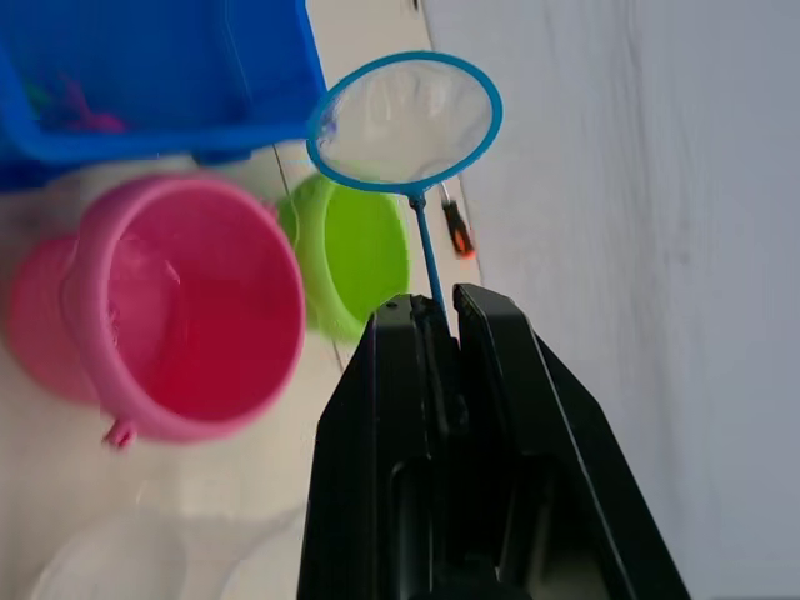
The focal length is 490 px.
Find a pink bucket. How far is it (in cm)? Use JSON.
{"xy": [159, 315], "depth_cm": 24.3}
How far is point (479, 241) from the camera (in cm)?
55.1
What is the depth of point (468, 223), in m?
0.55
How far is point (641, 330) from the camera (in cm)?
64.9
